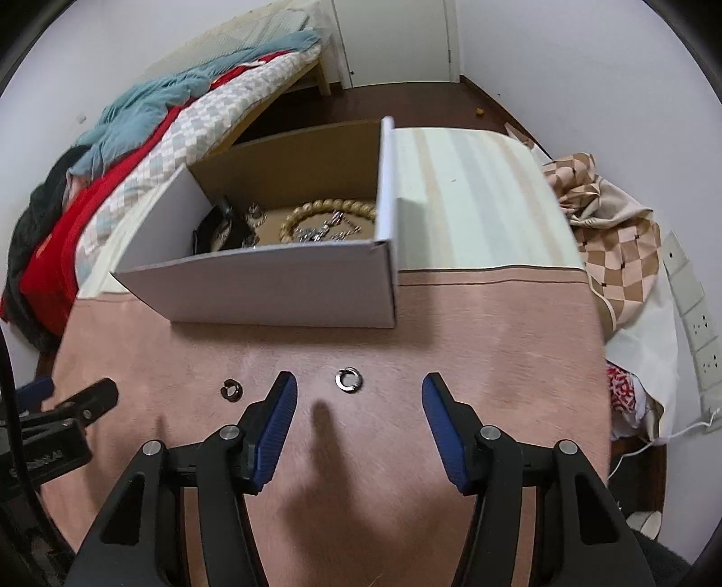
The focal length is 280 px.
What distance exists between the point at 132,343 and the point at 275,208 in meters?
0.180

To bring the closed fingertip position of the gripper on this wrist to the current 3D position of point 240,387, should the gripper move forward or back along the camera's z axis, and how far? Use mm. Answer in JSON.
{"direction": "forward", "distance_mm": 22}

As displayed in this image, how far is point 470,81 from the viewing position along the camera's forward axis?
1.395m

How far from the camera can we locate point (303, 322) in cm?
15.8

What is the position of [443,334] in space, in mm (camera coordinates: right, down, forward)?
(47, 15, 149)

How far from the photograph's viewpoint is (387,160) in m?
0.123

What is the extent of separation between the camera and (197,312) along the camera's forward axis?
163mm

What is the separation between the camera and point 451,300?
0.159 meters

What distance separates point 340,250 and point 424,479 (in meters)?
0.111

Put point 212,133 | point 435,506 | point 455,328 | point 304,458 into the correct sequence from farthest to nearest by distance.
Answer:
point 212,133, point 455,328, point 304,458, point 435,506

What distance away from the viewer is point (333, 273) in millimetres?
115

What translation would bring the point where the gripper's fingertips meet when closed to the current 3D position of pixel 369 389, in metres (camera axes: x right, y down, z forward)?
(0.004, 0.006, 0.012)

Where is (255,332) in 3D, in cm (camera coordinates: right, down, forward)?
(-6.6, 1.6, 16.9)

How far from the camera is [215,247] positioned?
0.720 ft

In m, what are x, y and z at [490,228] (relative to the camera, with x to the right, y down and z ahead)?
(0.095, -0.057, 0.181)

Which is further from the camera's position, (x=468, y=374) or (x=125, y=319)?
(x=125, y=319)

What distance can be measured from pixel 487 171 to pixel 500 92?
4.969ft

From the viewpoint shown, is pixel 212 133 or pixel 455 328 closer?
pixel 455 328

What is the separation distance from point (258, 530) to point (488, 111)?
6.183 ft

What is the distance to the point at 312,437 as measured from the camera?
132mm

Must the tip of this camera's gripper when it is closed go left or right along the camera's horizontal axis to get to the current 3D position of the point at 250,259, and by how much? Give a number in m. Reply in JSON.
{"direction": "left", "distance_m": 0.047}

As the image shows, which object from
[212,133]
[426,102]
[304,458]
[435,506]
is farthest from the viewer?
[426,102]

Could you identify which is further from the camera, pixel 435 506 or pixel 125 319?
pixel 125 319

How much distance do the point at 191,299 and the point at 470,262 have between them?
177mm

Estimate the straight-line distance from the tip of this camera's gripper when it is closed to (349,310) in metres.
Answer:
0.038

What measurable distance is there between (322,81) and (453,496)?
2.328 m

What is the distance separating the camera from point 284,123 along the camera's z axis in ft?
4.748
